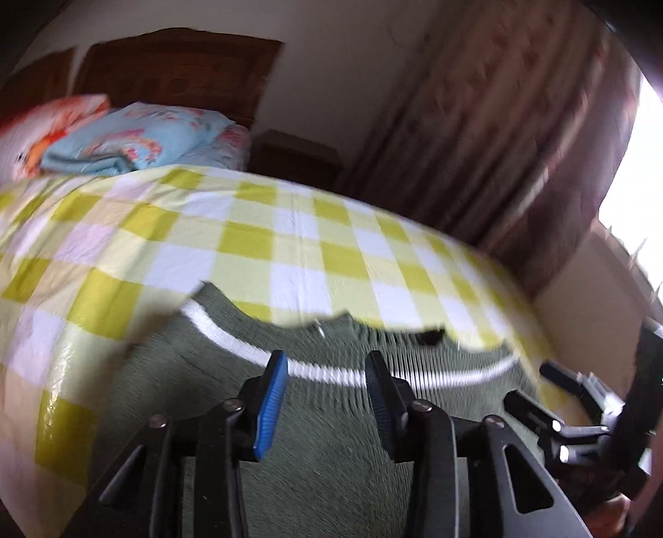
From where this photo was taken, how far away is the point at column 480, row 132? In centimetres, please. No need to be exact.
around 61 cm
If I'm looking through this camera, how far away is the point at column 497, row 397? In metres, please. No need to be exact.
around 0.21 m
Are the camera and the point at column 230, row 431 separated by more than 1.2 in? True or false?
true
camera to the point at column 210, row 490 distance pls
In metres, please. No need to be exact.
around 0.04 m
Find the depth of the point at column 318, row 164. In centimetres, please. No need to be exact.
around 128 cm
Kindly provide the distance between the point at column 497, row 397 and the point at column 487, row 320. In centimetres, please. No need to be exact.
around 18 cm
